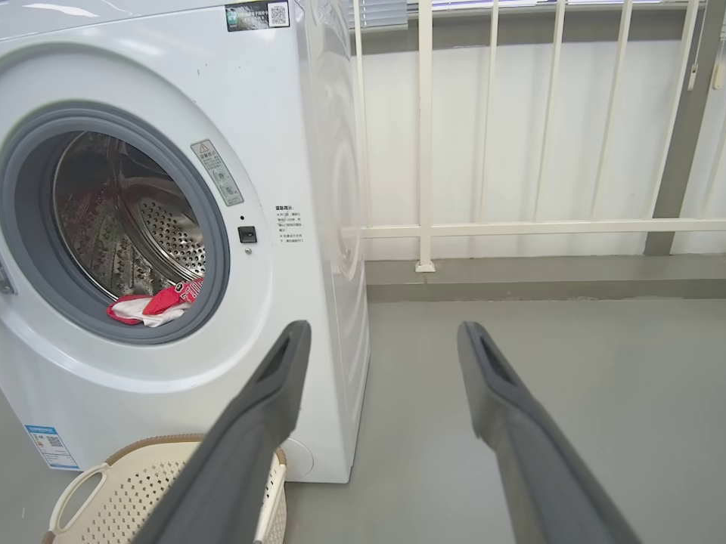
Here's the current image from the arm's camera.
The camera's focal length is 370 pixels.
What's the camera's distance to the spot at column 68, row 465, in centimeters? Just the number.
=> 65.5
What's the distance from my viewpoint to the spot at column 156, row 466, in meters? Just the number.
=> 0.582
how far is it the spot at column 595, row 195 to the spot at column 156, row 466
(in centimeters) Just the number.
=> 127.6
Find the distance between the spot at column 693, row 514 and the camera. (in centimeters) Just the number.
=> 50.5
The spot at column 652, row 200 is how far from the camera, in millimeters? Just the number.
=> 1083
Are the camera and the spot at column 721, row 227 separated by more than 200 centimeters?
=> Nope
